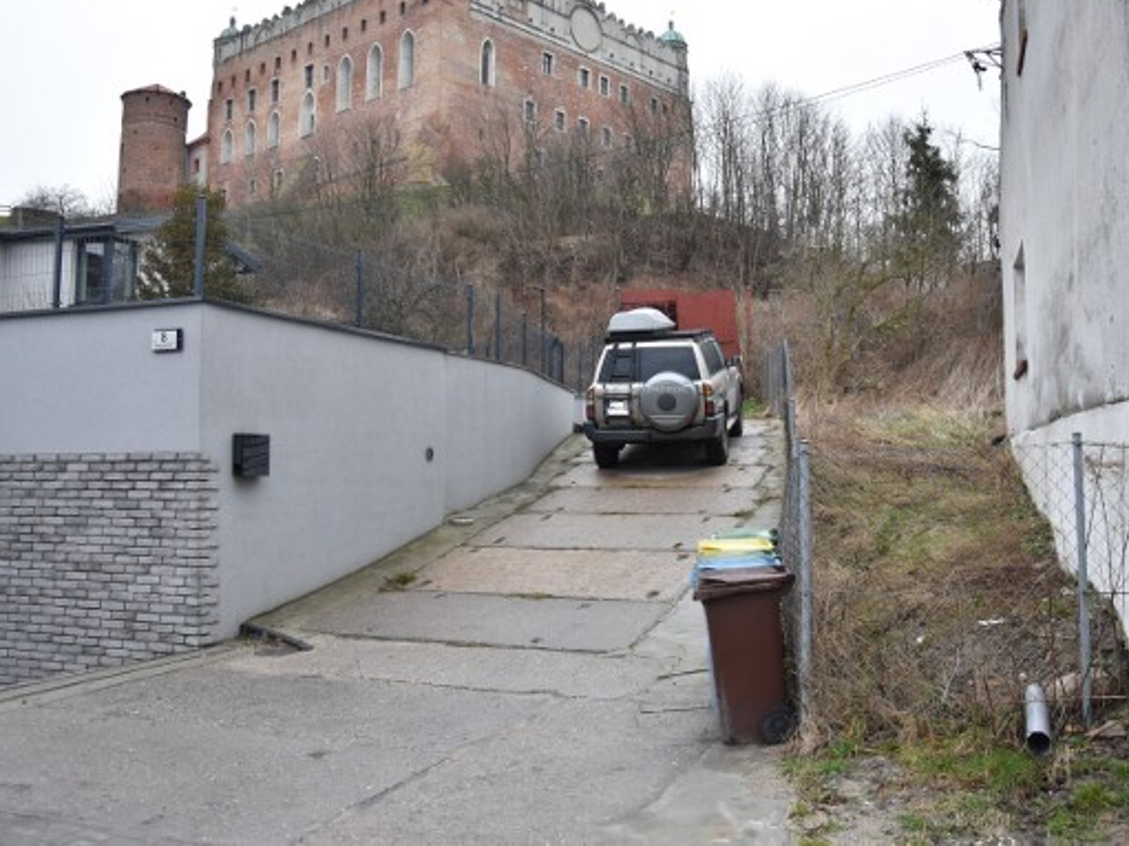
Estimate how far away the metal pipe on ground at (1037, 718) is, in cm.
452.0
